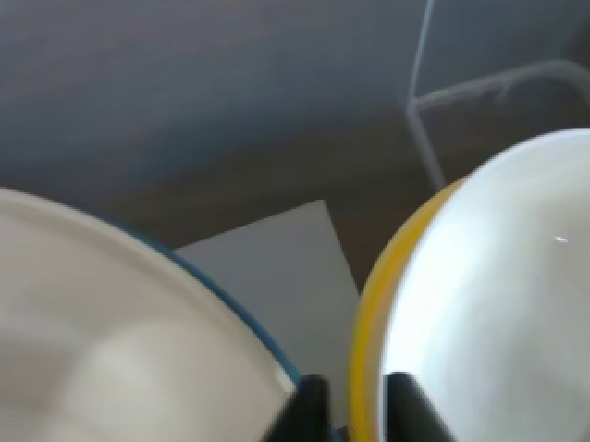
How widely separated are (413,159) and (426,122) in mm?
16

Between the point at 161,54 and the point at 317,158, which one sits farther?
the point at 317,158

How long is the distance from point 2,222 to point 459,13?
0.431 feet

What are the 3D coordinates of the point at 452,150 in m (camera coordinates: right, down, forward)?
(0.058, -0.026, 0.214)

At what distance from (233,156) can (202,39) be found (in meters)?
0.07

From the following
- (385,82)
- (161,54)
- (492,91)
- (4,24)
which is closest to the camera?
(4,24)

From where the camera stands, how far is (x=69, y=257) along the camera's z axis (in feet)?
0.48

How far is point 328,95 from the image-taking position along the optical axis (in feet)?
0.64

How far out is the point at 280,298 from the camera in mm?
199

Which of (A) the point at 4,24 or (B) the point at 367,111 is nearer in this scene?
(A) the point at 4,24

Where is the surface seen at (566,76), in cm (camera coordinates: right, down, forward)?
(10.6, -5.6, 22.1)

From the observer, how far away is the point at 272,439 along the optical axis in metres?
0.07

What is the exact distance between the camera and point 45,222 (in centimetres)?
14.1

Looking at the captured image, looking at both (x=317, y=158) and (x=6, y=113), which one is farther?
(x=317, y=158)

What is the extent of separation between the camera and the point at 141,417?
0.16 m

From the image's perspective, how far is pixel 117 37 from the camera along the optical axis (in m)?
0.14

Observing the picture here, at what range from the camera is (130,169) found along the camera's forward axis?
0.691 ft

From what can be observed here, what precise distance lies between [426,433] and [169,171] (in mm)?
157

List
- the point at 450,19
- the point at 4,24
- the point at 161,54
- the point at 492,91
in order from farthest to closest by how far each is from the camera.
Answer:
the point at 492,91
the point at 450,19
the point at 161,54
the point at 4,24

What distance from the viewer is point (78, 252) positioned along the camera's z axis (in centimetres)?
14.4

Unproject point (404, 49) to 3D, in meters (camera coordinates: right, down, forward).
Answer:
(0.034, -0.053, 0.181)

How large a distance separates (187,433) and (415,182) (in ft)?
0.36
